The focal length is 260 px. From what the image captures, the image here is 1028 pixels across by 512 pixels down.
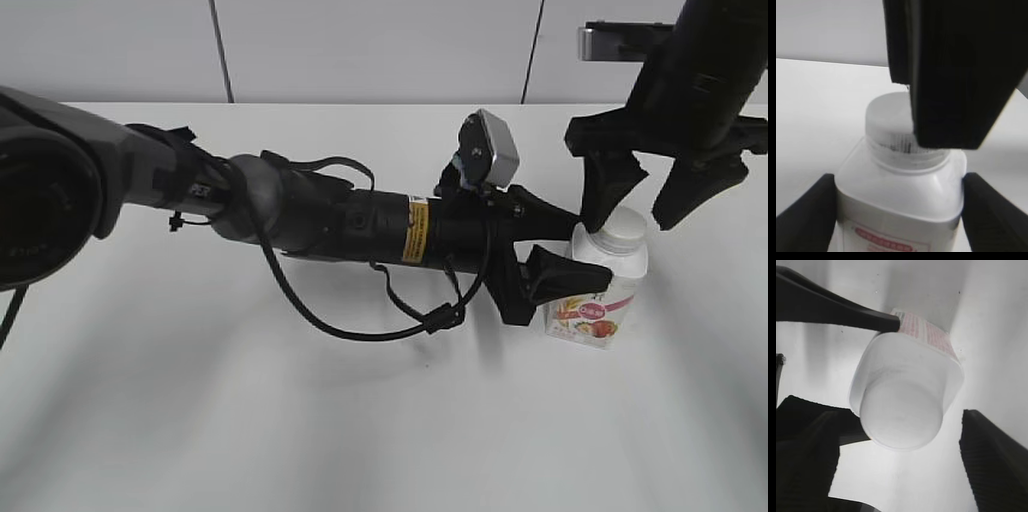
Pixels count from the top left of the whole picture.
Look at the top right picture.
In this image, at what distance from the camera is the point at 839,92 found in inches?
15.96

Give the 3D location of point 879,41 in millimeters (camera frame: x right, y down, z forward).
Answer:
(-44, -166, 501)

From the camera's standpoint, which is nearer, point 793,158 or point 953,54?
point 953,54

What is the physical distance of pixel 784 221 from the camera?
0.267 feet

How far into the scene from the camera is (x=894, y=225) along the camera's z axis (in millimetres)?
104

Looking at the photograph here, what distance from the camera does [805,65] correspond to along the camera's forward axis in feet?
1.63

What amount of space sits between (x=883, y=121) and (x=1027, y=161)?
9.87 inches

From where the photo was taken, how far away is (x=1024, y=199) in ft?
0.82

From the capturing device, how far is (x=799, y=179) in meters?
0.24

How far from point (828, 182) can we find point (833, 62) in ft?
1.50

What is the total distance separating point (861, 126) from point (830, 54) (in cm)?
25.2

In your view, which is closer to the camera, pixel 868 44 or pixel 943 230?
pixel 943 230

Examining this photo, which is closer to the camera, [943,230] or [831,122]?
[943,230]

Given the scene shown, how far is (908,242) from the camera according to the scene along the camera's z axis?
107mm

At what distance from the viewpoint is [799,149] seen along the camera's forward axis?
279 millimetres

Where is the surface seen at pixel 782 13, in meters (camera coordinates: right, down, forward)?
(-0.222, -0.209, 0.471)

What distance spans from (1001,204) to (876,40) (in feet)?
1.51

